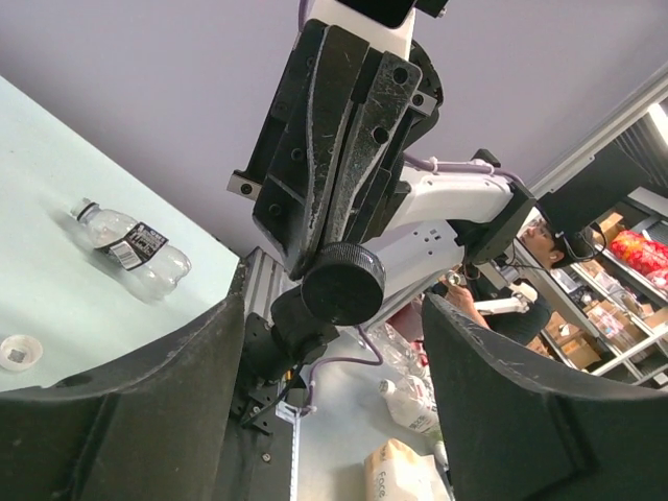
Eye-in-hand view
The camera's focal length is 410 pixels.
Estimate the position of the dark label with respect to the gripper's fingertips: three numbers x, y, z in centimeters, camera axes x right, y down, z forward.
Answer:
(-24.8, -2.7, 34.1)
